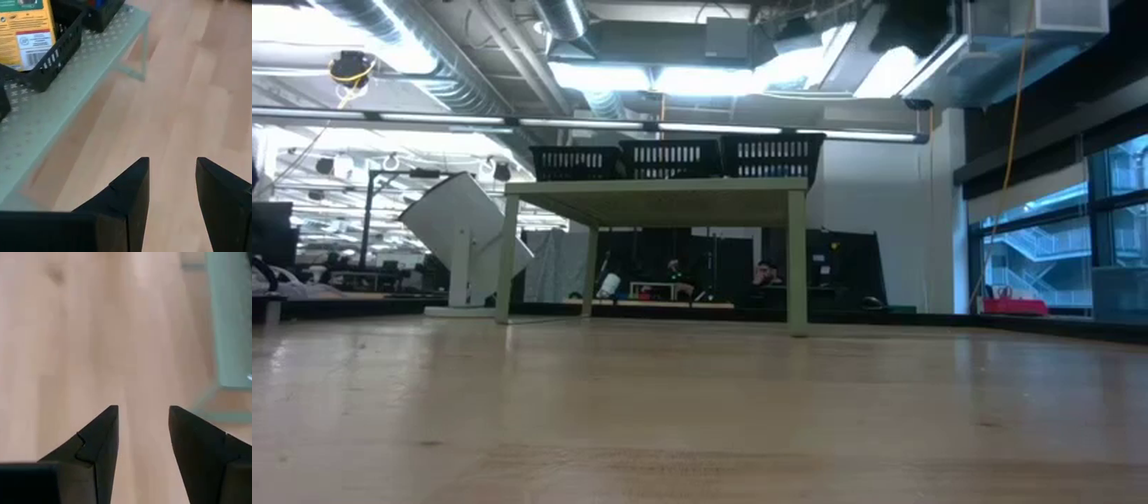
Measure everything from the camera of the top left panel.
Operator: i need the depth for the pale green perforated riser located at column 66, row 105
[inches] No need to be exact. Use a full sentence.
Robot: In this image, the depth of the pale green perforated riser located at column 66, row 105 is roughly 11 inches.
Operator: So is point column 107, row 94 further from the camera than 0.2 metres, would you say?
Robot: Yes.
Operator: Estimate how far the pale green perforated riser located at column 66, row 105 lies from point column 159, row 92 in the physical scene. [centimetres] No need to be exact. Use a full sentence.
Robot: Measured in 3D, the distance from point column 159, row 92 to the pale green perforated riser located at column 66, row 105 is 24 centimetres.
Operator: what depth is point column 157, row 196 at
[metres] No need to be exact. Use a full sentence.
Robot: The camera sees point column 157, row 196 at a depth of 0.37 metres.
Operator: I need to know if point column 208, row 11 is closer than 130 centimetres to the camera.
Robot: Yes.
